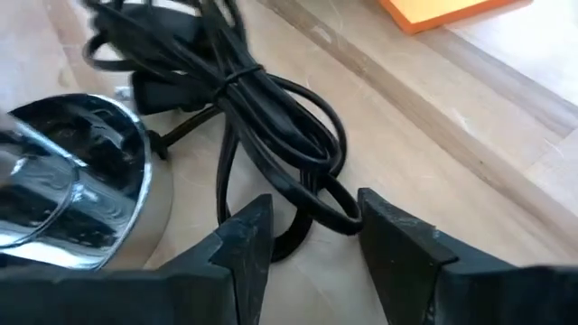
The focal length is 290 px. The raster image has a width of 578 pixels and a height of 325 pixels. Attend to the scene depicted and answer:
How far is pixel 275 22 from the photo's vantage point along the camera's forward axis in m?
0.146

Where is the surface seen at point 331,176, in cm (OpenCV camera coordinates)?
(1.5, 0.4, 10.0)

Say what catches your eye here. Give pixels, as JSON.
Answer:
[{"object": "coiled black power cord", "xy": [262, 117]}]

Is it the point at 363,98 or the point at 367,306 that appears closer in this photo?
the point at 367,306

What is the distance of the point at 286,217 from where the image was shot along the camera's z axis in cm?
10.3

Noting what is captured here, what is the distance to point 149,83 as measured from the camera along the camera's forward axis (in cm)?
11.8

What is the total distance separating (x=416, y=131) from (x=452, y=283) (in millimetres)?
67

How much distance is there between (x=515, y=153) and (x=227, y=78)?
4.03 inches

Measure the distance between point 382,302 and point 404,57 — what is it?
0.320ft

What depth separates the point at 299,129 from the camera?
0.318 ft

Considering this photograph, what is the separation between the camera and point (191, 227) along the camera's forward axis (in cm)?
10.1

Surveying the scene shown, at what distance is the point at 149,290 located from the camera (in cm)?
3.5

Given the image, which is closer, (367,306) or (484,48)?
(367,306)

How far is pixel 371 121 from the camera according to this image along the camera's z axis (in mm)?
114

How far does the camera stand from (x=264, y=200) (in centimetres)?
9.9

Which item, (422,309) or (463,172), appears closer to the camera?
(422,309)

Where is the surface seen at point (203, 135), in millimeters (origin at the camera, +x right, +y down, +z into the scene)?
(-34, -11, 117)
